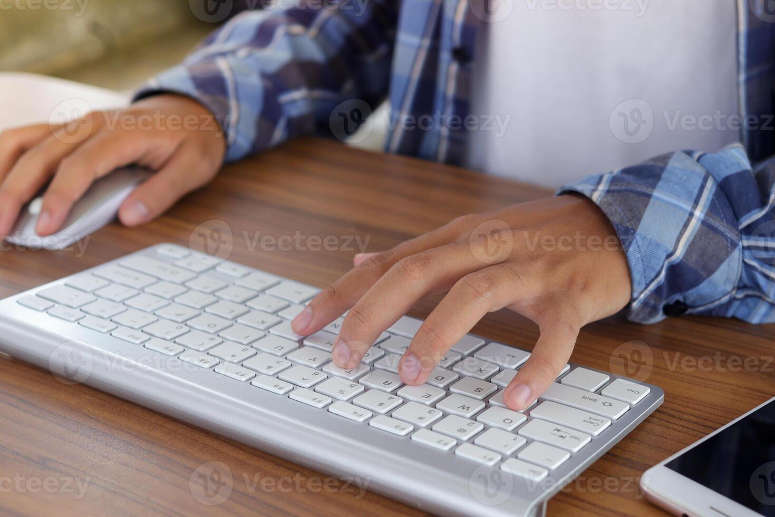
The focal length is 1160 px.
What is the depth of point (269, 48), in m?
0.823
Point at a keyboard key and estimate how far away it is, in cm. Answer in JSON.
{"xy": [586, 401], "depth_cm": 47.4}
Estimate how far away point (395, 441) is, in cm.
44.6
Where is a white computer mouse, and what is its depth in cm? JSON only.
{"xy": [80, 212], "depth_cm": 64.5}
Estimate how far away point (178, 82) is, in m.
0.751
